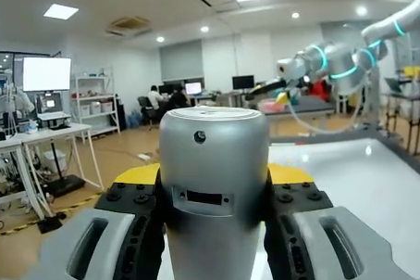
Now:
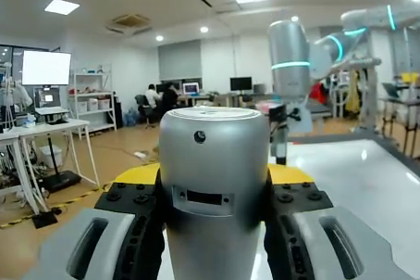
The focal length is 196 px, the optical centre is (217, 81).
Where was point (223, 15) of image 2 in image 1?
[223, 14]
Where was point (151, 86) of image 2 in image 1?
[153, 88]
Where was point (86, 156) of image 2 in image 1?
[89, 159]
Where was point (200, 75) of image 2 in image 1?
[202, 75]
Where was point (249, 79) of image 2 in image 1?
[251, 77]
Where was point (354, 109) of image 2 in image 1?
[357, 105]
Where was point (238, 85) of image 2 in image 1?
[240, 84]
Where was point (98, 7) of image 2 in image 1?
[97, 11]
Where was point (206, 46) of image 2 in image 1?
[207, 46]
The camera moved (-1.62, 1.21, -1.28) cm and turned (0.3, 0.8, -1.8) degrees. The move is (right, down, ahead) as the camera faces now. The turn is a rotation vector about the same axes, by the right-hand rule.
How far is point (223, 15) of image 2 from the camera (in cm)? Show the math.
Same point in image 1: (223, 14)
Lens distortion: small
Without the rotation = (223, 14) rotated by (-0.3, -0.8, 1.8) degrees = (222, 15)
Parallax in x = 222 - 223 = -1 px, too small to triangulate
Depth by eye: about 417.6 cm
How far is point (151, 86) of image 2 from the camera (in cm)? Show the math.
Same point in image 1: (153, 88)
Lens distortion: small
Without the rotation = (153, 88) rotated by (-0.3, -0.8, 1.8) degrees = (150, 87)
Parallax in x = 150 - 151 = -1 px, too small to triangulate
Depth by eye: about 554.1 cm
